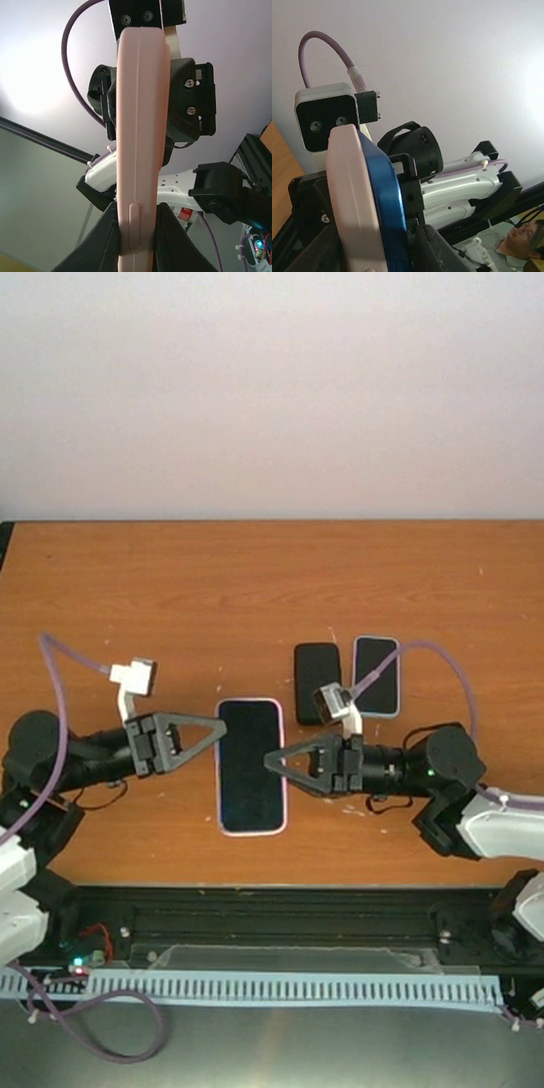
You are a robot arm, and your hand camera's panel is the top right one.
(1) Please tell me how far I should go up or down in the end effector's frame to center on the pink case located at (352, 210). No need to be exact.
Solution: Up 2 cm.
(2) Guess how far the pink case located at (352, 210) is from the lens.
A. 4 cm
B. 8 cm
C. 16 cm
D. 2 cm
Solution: B. 8 cm
